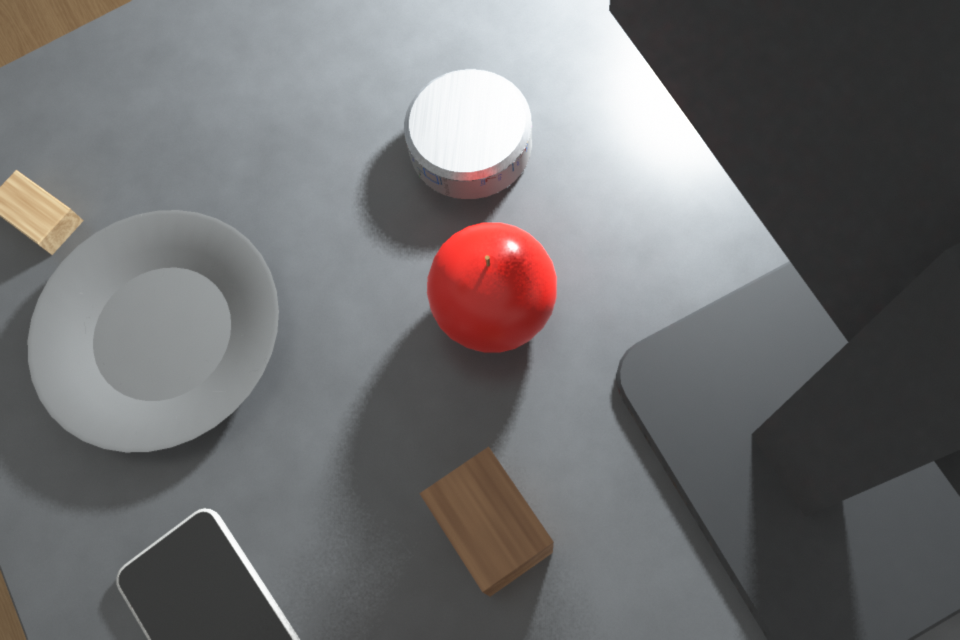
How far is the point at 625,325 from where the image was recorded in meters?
0.564

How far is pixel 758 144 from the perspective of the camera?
1.325 feet

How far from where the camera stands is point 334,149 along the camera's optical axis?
62.2 cm

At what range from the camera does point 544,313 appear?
520mm

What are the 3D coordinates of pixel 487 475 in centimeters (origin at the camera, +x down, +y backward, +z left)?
(8.3, -47.0, -0.4)

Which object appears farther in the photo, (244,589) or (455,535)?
(244,589)

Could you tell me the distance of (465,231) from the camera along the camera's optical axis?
526mm

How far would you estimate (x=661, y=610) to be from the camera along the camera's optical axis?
1.658ft

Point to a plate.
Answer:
(153, 331)

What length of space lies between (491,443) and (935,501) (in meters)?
0.259

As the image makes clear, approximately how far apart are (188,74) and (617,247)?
34.2cm

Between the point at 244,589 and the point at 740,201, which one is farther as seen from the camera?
the point at 740,201

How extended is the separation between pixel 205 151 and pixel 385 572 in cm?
32.2

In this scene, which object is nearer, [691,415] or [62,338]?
[691,415]

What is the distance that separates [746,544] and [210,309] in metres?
0.366

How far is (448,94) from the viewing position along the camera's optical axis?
58.9 centimetres

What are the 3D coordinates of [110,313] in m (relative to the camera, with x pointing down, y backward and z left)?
(-0.004, -0.587, 0.246)

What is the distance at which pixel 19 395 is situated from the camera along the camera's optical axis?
57.6 cm
